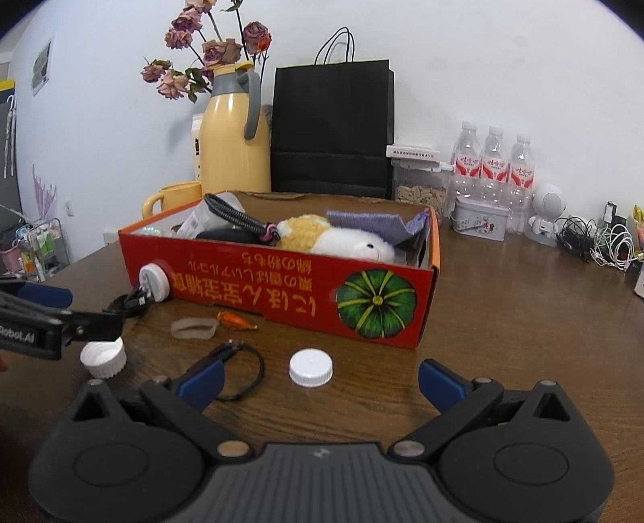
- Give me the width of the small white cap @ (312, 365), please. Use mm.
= 28
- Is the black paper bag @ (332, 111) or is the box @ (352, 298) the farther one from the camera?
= black paper bag
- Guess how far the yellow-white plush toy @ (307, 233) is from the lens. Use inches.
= 11.1
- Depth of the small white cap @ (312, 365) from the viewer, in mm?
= 197
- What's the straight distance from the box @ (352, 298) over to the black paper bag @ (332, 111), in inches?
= 18.5
